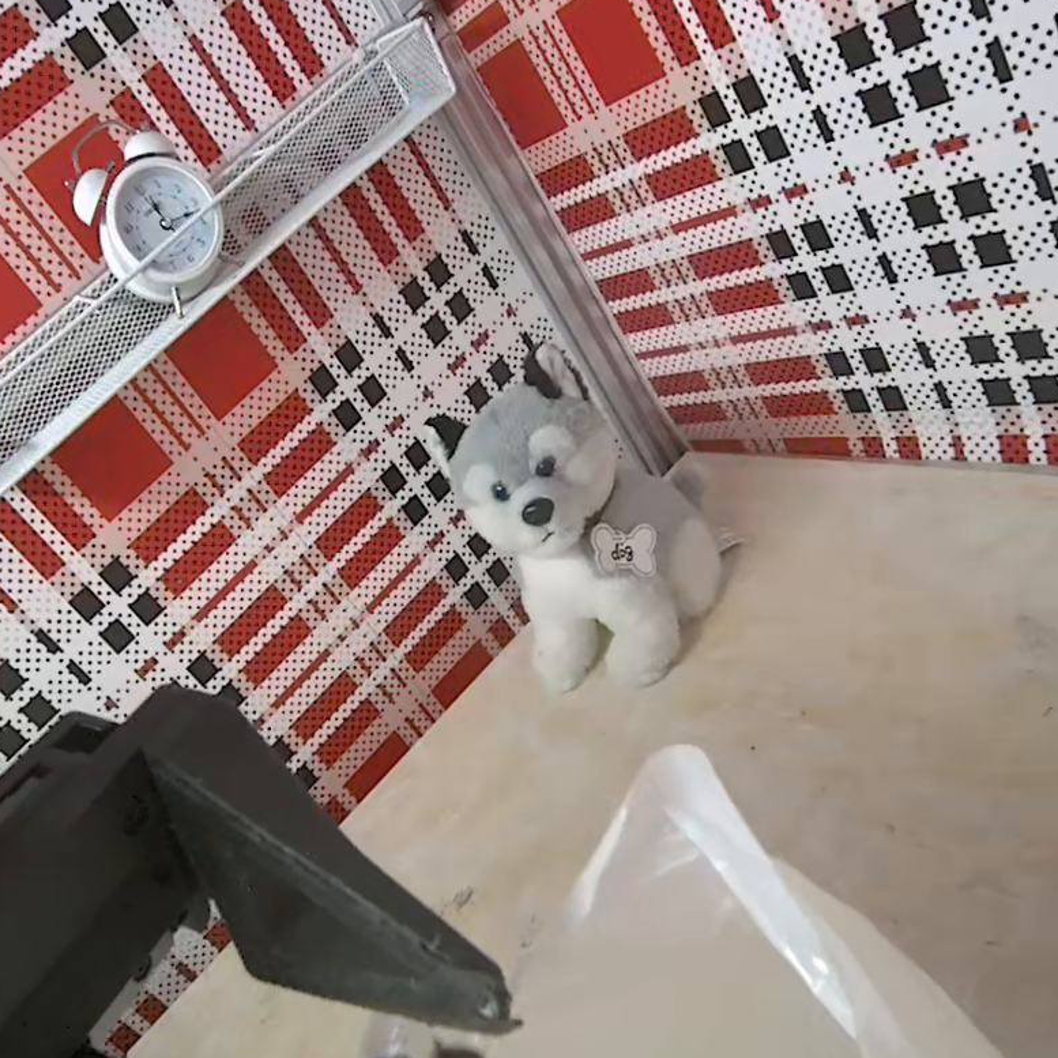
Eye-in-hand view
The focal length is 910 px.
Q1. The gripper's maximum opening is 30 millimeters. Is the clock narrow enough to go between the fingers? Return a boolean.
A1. False

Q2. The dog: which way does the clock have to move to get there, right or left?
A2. right

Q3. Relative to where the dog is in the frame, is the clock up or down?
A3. up

